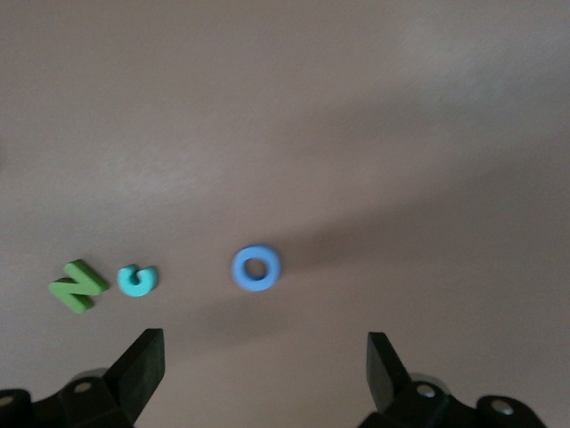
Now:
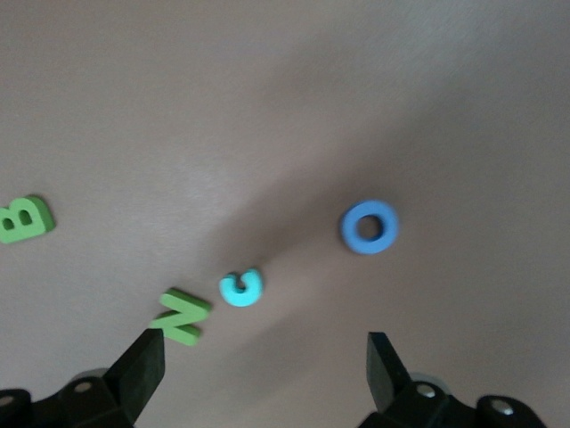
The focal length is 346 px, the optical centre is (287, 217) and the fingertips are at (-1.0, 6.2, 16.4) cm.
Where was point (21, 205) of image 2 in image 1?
out of view
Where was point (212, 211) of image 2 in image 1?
[133, 209]
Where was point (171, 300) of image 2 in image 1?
[73, 270]
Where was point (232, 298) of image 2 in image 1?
[126, 286]
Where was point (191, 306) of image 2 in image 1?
[88, 280]
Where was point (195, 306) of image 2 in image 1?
[92, 282]
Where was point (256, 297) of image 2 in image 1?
[146, 292]
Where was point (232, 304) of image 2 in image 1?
[124, 291]
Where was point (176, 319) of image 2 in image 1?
[73, 288]
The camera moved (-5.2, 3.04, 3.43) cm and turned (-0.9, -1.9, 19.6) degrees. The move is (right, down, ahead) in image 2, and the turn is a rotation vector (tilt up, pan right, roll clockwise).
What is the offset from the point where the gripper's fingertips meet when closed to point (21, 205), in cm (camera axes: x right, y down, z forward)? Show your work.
Match in image 1: out of view, so can't triangulate
Depth ≈ 20.9 cm
Right of the camera ≈ -16.3 cm
Down from the camera ≈ -0.8 cm
Offset = (right, down, depth) - fingertips = (-16.3, -0.8, 20.9) - (-1.0, 6.2, 16.4) = (-15.3, -7.0, 4.5) cm
Is that point where the fingertips would close? no
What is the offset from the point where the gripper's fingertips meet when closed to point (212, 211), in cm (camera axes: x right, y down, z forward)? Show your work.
Match in image 1: (133, 209)
Lens distortion: small
Without the rotation = (133, 209) rotated by (0.9, 1.9, -19.6) degrees = (152, 253)
Disparity in x = 152 - 212 = -60 px
Pixels from centre = 152 - 287 = -135 px
Depth = (focal length · move right - pixels from centre · move ahead) / disparity = (346 · (-5.2) - (-135) · 3.43) / (-60) = (-1799.2 - (-463.05)) / (-60) = -1336.15 / (-60) = 22.3 cm
Right of the camera = (x - centre x) · depth / focal length = (212 - 287) · 22.3 / 346 = -4.8 cm
Down from the camera = (y - centre y) · depth / focal length = (211 - 217) · 22.3 / 346 = -0.4 cm
Offset = (right, down, depth) - fingertips = (-4.8, -0.4, 22.3) - (-1.0, 6.2, 16.4) = (-3.8, -6.6, 5.9) cm
Is that point where the fingertips would close? no
